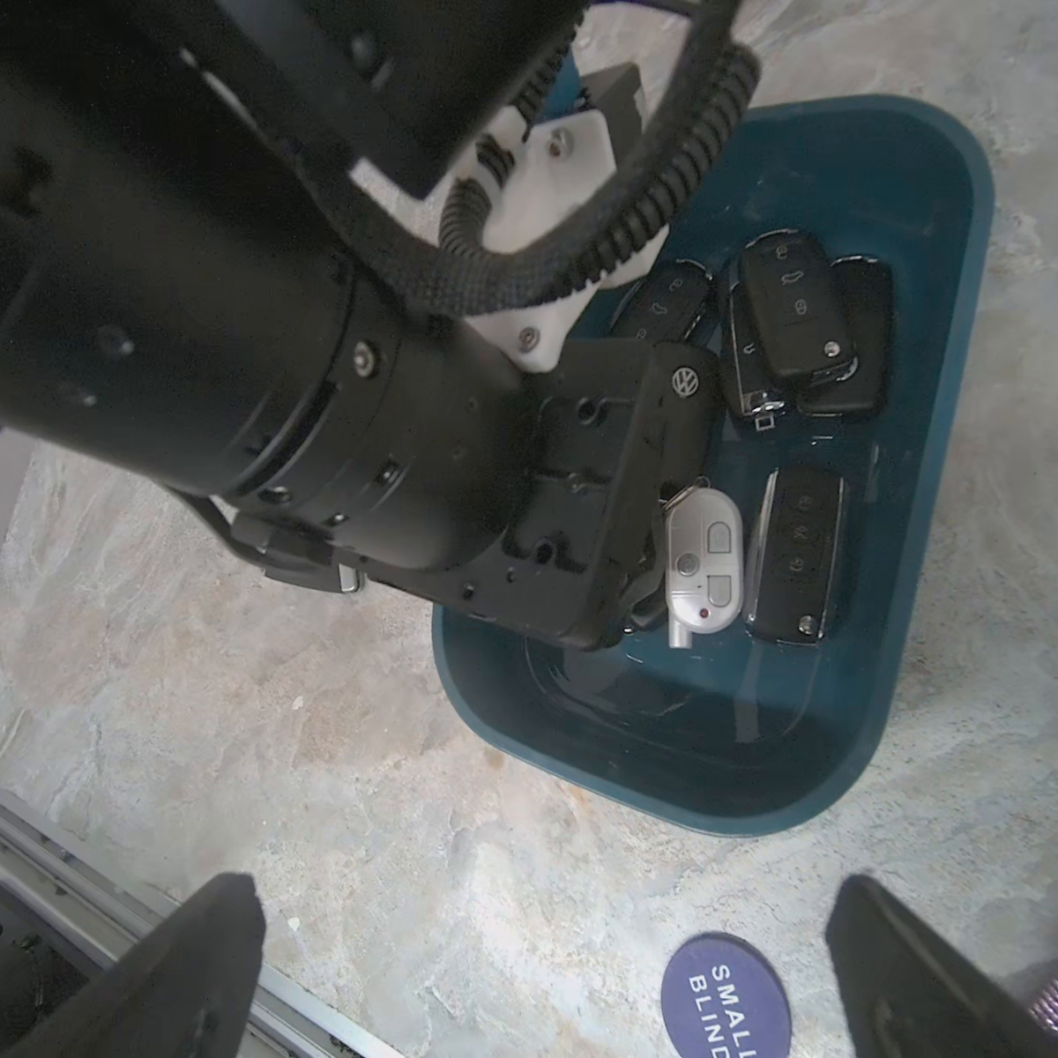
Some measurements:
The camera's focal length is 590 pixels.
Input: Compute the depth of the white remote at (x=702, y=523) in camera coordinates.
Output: It's 10 inches away.
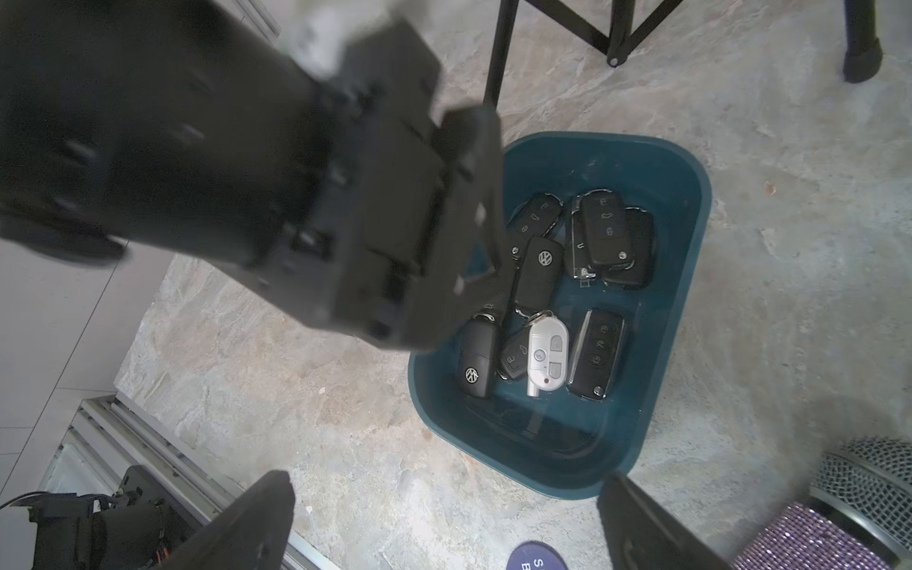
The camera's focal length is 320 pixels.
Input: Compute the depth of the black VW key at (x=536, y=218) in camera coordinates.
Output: It's 12 inches away.
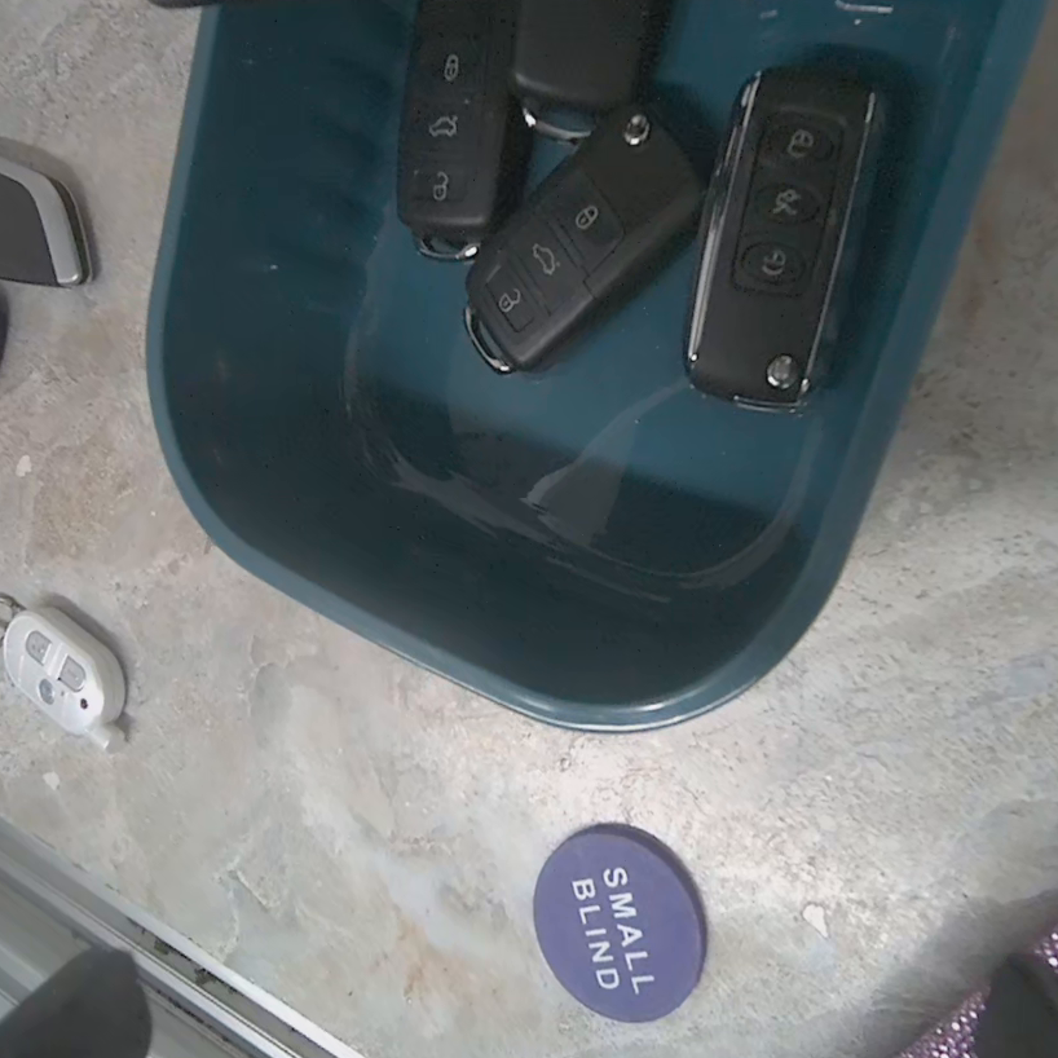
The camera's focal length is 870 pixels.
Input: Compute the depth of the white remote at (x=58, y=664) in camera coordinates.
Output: It's 12 inches away.
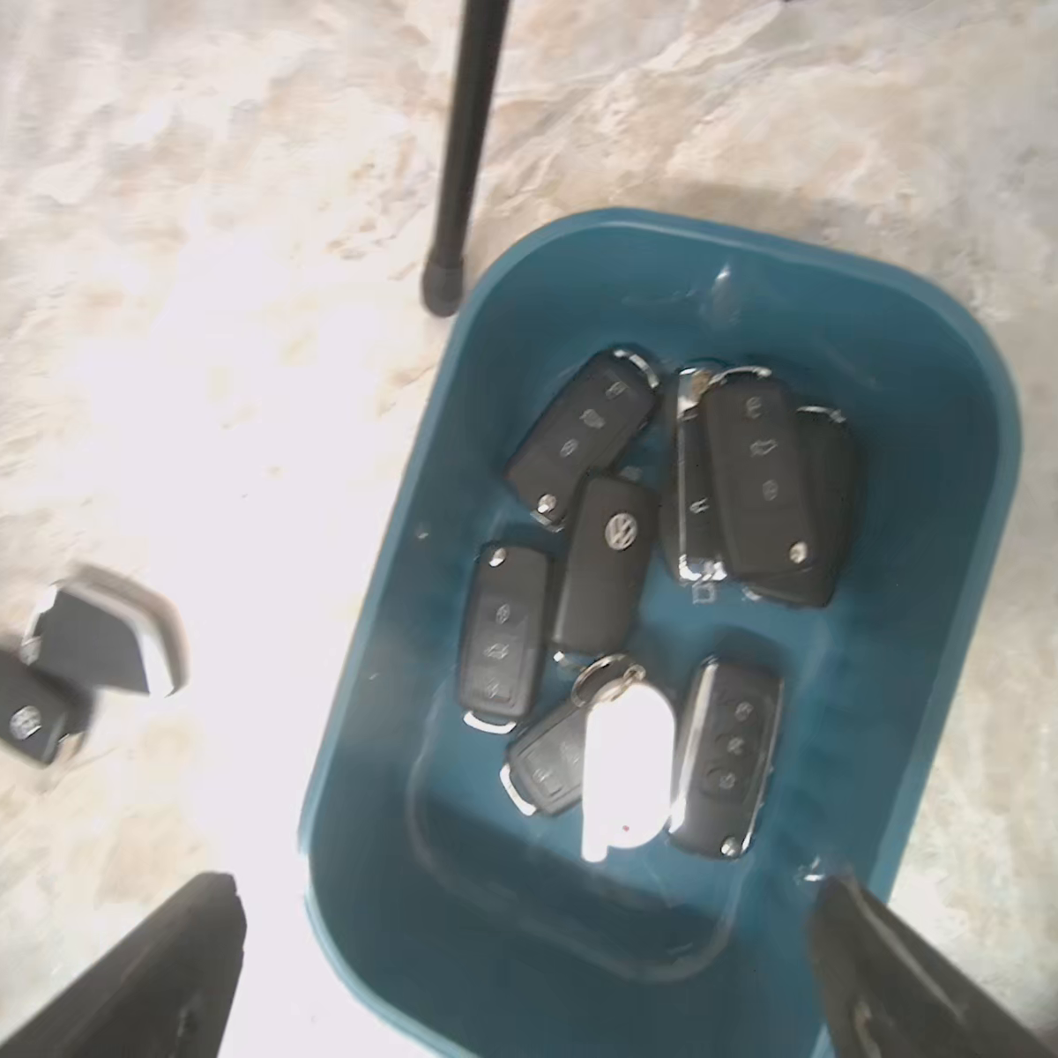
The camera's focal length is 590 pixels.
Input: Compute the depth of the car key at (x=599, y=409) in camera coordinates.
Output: It's 9 inches away.
